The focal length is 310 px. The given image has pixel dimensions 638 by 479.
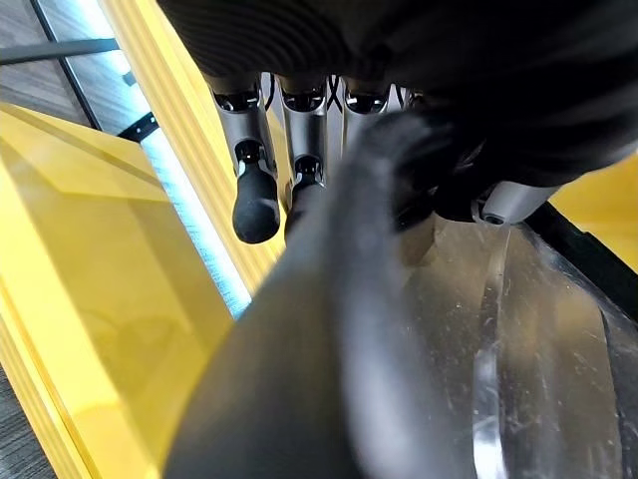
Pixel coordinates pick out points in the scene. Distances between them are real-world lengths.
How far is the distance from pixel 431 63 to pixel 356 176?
0.029m

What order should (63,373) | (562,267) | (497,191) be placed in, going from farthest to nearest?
(63,373)
(562,267)
(497,191)

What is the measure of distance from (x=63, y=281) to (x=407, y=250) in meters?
0.529

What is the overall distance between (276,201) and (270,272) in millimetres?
48

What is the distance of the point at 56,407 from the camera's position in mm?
381

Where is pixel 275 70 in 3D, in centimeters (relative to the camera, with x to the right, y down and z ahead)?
(-1.2, -4.7, 7.8)

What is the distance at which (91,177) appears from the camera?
1.898 feet

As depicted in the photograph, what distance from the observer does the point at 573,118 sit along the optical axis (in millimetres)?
62

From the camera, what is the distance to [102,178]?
60.2cm

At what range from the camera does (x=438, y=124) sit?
82mm

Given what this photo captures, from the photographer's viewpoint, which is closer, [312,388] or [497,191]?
[312,388]

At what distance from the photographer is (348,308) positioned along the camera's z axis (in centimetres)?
6.9

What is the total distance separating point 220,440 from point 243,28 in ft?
0.271

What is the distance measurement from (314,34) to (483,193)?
2.56 inches

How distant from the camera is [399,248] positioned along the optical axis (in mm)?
109

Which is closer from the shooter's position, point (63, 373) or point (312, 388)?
point (312, 388)

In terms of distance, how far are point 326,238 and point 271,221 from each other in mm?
48

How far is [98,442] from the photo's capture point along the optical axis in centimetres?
40.2

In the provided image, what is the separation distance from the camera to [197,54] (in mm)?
76

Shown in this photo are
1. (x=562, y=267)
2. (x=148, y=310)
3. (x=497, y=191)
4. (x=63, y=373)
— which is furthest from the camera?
(x=148, y=310)

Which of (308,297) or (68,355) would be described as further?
(68,355)

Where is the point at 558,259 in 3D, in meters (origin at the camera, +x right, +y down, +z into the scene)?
(0.129, 0.001, 0.173)

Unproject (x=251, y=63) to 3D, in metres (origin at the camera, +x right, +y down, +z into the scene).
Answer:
(-0.018, -0.047, 0.076)
